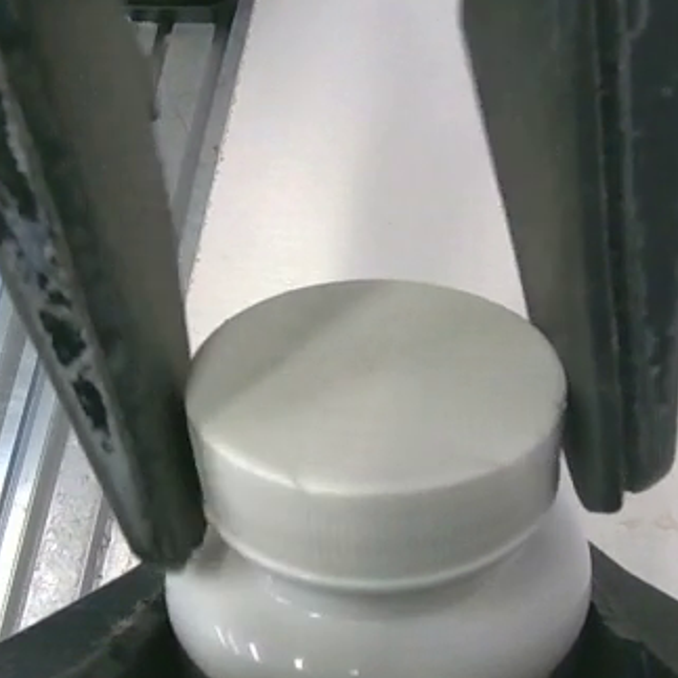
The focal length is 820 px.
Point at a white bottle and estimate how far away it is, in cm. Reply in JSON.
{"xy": [380, 603], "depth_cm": 7.9}
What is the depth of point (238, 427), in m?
0.08
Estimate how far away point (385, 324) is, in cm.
8.9
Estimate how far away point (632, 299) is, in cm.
7.0
